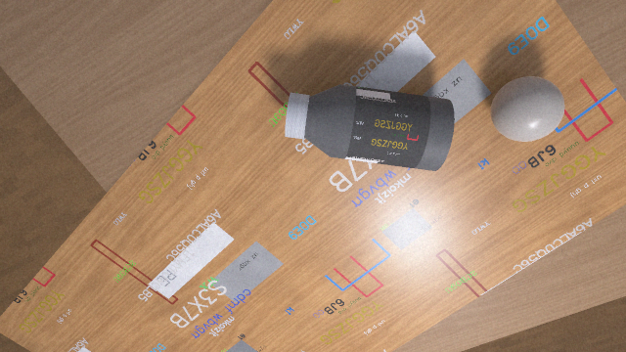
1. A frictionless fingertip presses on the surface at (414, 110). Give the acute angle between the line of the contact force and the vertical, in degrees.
48°
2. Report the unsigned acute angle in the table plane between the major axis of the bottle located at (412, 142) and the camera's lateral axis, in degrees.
7°
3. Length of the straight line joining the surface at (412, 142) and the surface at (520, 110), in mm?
70 mm
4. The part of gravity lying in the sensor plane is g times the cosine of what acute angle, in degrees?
67°
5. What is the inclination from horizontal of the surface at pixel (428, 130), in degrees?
20°
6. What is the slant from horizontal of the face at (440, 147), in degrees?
2°
